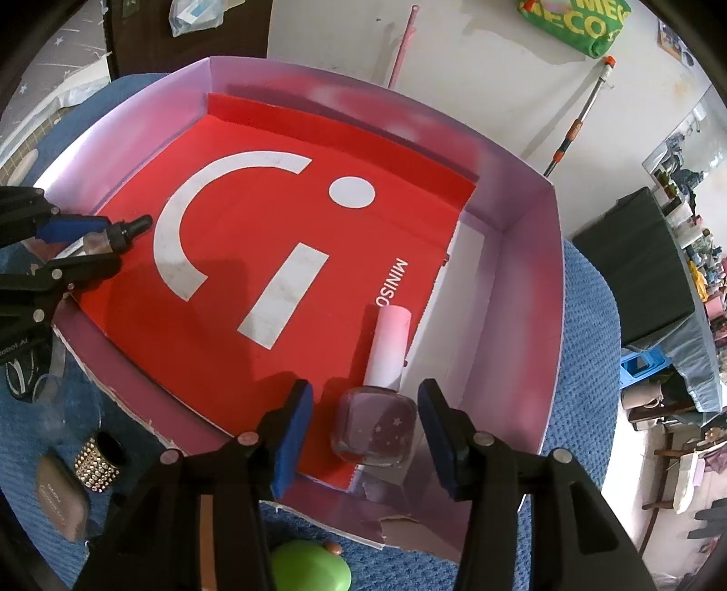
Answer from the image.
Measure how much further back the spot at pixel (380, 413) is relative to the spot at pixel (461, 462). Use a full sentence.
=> From the viewpoint, the spot at pixel (380, 413) is farther than the spot at pixel (461, 462) by approximately 4.6 centimeters.
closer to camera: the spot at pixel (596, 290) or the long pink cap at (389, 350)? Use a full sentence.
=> Of the spot at pixel (596, 290) and the long pink cap at (389, 350), the camera is closer to the long pink cap at (389, 350).
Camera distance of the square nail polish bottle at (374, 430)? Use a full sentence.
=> The distance between the camera and the square nail polish bottle at (374, 430) comes out to 11.4 centimeters.
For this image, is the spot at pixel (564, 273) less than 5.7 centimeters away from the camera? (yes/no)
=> no
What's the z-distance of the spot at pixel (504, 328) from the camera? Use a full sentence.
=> From where the picture was taken, the spot at pixel (504, 328) is about 14.3 centimeters away.
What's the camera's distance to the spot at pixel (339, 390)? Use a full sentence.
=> From the viewpoint of this photo, the spot at pixel (339, 390) is 13.4 centimeters away.
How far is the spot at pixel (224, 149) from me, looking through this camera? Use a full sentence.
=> From the lens, the spot at pixel (224, 149) is about 17.7 centimeters away.
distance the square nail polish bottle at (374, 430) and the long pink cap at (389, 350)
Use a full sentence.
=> In the real scene, the square nail polish bottle at (374, 430) and the long pink cap at (389, 350) are separated by 3.8 centimeters, point to point.
